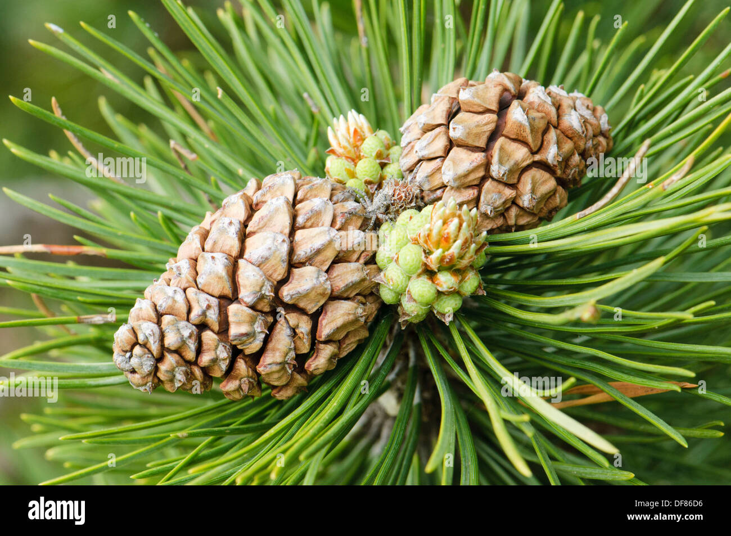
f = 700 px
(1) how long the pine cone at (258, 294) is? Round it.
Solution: About 0.05 m.
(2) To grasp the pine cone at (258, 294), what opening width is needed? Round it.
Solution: About 0.03 m.
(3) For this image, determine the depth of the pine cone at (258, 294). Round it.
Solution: About 0.12 m.
